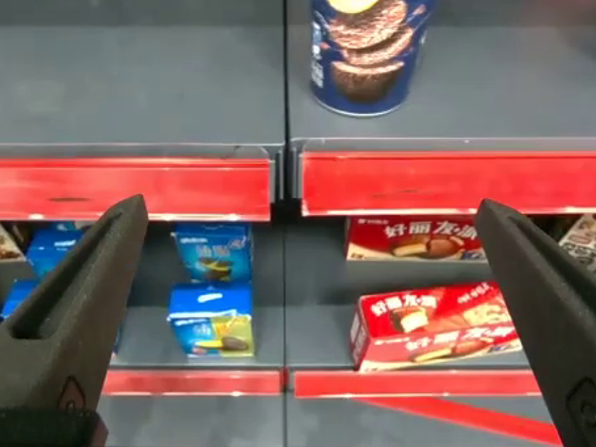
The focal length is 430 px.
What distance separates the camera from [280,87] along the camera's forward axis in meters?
0.292

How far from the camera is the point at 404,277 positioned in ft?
2.051

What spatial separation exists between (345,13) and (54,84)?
0.211 meters

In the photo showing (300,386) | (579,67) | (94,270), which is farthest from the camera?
(300,386)

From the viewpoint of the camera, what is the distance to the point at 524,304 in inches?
3.99

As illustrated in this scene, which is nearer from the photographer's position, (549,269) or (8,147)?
(549,269)

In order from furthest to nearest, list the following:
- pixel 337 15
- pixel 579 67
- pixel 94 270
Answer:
pixel 579 67 > pixel 337 15 > pixel 94 270

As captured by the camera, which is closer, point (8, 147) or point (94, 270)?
point (94, 270)

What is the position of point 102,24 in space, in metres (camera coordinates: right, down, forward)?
(-0.159, -0.163, 0.343)

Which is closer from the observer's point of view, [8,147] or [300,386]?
[8,147]

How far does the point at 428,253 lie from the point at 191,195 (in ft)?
1.493

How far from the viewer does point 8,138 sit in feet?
0.864

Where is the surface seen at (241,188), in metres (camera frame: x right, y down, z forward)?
(-0.034, -0.021, 0.258)

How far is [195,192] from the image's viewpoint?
25.9 centimetres

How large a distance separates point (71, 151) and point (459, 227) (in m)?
0.488

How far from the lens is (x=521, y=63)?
11.71 inches

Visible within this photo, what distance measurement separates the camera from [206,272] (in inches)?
22.54

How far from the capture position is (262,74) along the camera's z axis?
0.302 meters

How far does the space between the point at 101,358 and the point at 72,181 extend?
20.2 centimetres

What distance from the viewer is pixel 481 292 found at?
0.505 meters

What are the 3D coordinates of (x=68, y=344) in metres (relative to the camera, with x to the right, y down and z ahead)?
(-0.041, 0.022, 0.075)
